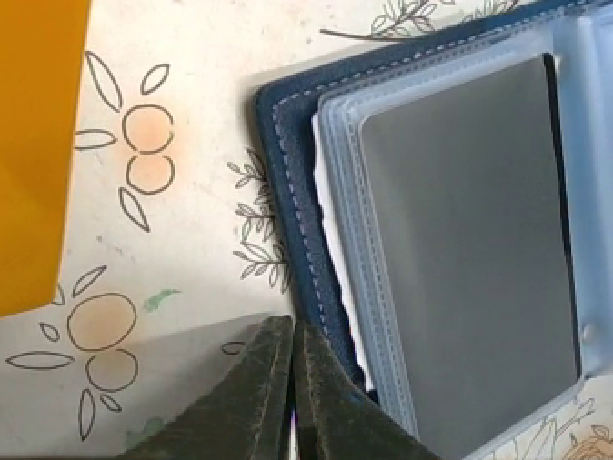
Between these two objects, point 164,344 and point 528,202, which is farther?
point 528,202

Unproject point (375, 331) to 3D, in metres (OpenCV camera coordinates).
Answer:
(0.015, 0.021, 0.150)

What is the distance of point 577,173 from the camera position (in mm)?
172

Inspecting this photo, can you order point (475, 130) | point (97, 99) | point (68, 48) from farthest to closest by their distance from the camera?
point (475, 130), point (97, 99), point (68, 48)

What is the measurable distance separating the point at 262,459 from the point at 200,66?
3.12 inches

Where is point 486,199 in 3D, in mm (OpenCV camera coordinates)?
(39, -7, 156)

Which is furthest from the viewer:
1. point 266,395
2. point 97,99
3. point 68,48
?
point 97,99

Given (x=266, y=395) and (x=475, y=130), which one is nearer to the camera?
(x=266, y=395)

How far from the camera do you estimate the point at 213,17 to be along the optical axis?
5.20 inches

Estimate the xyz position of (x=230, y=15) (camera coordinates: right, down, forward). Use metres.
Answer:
(-0.014, -0.040, 0.133)

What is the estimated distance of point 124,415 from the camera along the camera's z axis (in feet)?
0.450

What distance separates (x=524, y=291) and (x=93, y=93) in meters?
0.106

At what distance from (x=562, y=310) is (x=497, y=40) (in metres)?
0.068

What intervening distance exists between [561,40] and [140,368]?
0.116 m

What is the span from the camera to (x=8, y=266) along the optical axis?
0.082 meters

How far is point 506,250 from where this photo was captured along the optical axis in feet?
0.532

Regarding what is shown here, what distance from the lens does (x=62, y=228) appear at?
0.260ft

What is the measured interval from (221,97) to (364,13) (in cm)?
3.6

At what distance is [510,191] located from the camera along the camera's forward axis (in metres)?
0.159

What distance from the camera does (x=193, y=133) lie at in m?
0.134

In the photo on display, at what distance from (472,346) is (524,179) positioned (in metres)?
0.040

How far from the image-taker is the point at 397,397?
154 millimetres

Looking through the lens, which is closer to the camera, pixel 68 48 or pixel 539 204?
pixel 68 48
